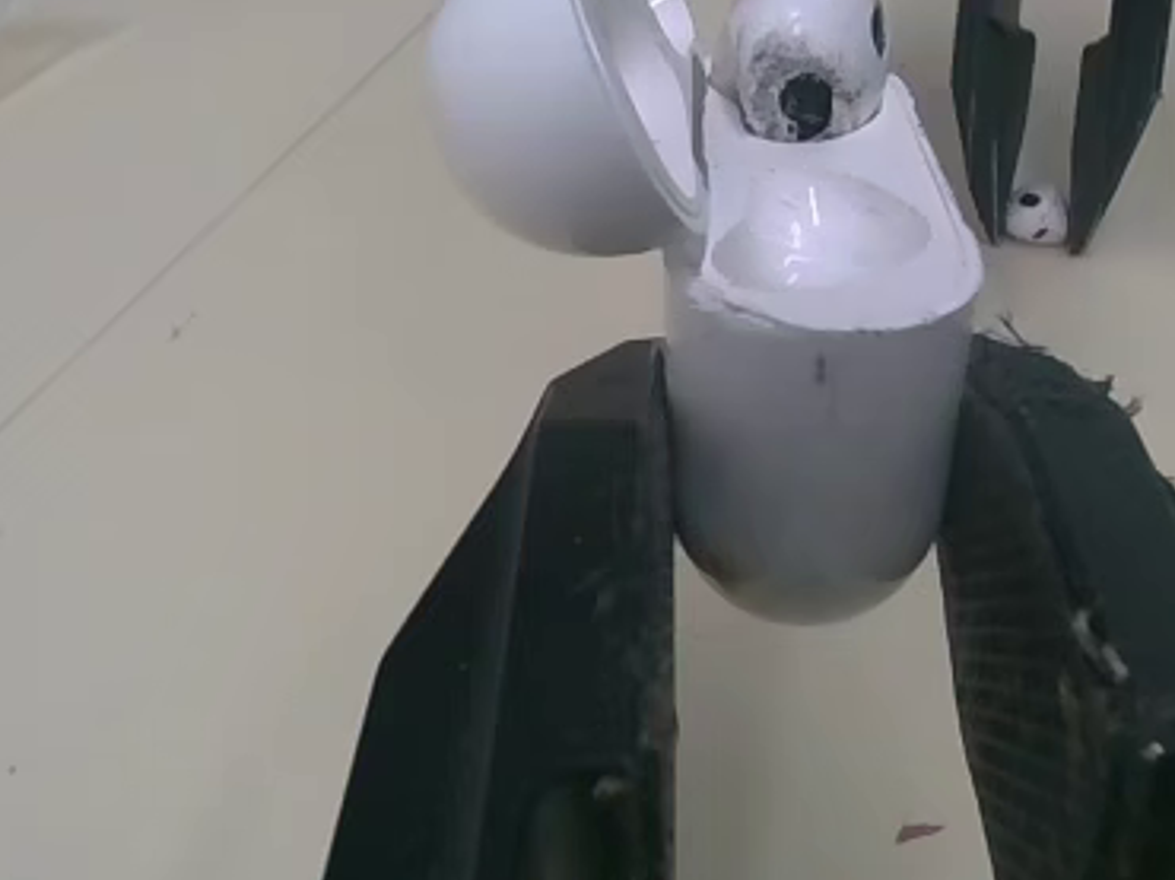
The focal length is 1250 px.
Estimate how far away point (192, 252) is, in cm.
34.6
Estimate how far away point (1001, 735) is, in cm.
7.3
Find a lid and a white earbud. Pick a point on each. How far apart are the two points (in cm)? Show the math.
Lid: at (566, 77), depth ≈ 7.1 cm
White earbud: at (801, 61), depth ≈ 8.4 cm
Difference in the image plane ≈ 1.5 cm
Depth difference = 8.4 − 7.1 = 1.3 cm
Distance = √(difference in the image plane² + depth difference²) = √(1.5² + 1.3²) = 2.0 cm
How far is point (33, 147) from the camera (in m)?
0.419
